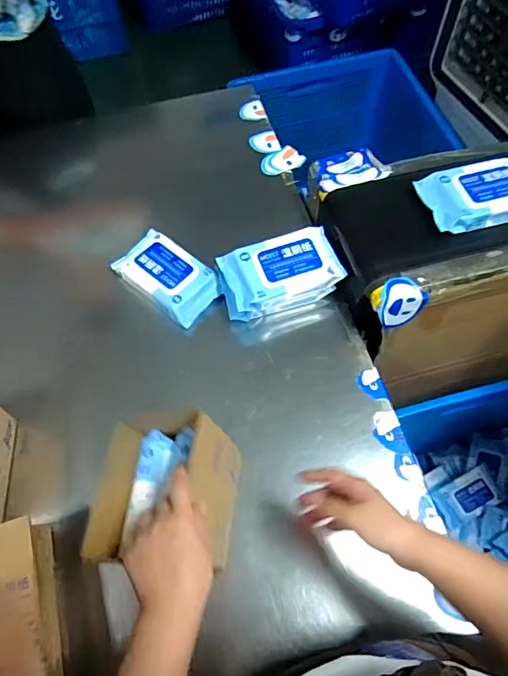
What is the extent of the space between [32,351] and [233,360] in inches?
28.85

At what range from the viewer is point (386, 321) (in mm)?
710

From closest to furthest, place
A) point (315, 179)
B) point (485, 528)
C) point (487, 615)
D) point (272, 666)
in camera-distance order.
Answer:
point (487, 615) < point (272, 666) < point (315, 179) < point (485, 528)

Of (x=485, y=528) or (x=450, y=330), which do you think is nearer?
(x=450, y=330)

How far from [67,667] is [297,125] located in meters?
1.55

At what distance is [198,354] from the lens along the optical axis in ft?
2.48

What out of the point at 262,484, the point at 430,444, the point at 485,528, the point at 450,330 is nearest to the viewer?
the point at 262,484

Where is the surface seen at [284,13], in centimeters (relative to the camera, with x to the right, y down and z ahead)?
(11.8, -124.3, 178.6)

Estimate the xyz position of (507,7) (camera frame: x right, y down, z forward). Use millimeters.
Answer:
(618, -806, 1136)

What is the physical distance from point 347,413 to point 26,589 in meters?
0.47

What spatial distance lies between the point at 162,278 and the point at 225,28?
6.550 ft

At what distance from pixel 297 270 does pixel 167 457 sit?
13.62 inches

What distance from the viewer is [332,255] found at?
753 mm

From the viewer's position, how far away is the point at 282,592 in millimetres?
603

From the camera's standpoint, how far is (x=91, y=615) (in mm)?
643

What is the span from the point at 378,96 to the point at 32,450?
1.48 metres

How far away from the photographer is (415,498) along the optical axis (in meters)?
0.64

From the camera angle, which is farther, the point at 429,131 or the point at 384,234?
the point at 429,131

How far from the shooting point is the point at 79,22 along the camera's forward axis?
6.529ft

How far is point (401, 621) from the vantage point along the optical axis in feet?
1.83

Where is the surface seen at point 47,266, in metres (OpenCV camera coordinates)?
(-0.543, -0.189, 1.228)

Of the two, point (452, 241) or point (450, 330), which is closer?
point (452, 241)

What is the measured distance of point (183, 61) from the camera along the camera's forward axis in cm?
228.2
